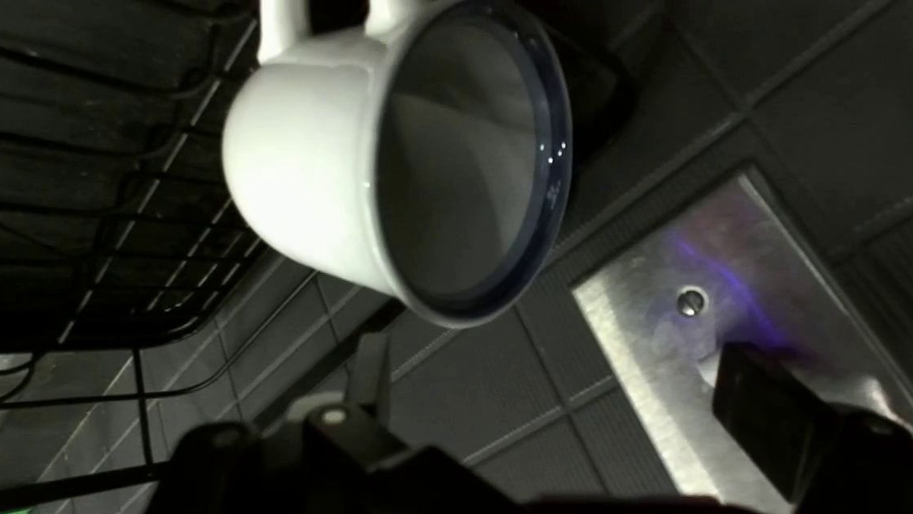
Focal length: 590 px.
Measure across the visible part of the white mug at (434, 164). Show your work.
Real span ≈ 11.4 cm
Edge pixels: (223, 164), (572, 164)
Span in the image = 572 - 223 = 349 px
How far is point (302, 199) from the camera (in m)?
0.163
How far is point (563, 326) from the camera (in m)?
0.208
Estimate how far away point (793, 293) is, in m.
0.158
